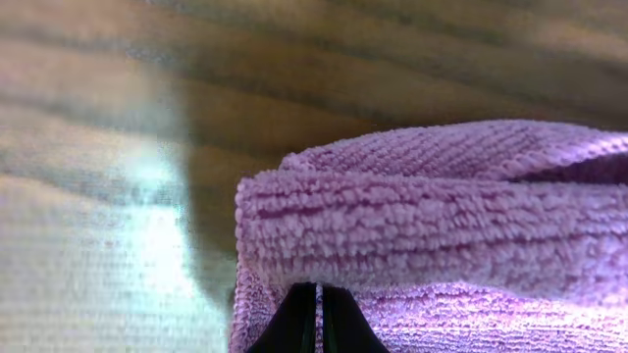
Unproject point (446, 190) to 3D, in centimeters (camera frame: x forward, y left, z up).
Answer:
(7.4, -3.0, -0.3)

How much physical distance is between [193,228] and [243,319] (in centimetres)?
3.0

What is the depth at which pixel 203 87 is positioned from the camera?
0.074 meters

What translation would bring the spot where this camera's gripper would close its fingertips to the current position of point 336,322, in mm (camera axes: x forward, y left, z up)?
(-30, -5, 4)

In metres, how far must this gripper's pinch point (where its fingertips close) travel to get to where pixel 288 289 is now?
0.018

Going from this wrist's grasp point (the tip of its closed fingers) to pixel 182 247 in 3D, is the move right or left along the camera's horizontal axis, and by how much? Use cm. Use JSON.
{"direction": "left", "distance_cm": 3.6}

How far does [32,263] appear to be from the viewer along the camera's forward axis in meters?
0.085

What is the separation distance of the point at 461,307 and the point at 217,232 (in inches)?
3.12

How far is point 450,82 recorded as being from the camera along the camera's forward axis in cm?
7.9

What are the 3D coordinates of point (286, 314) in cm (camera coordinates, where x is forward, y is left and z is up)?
(6.7, 0.6, -2.9)

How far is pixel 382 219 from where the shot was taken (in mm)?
70

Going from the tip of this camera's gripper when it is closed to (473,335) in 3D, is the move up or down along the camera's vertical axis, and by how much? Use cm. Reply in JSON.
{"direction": "down", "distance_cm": 2.0}

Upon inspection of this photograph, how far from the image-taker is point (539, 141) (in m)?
0.076

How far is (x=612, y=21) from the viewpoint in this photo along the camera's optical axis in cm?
7.8

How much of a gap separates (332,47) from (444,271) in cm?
5.7

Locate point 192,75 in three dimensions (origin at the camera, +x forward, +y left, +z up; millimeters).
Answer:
(73, 28, 23)

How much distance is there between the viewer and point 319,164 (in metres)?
0.079

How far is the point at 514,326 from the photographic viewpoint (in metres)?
0.106

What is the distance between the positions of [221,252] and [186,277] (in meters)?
0.013

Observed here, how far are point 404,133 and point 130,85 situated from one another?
0.065m

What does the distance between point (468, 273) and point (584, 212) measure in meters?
0.031

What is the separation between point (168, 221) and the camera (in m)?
0.084
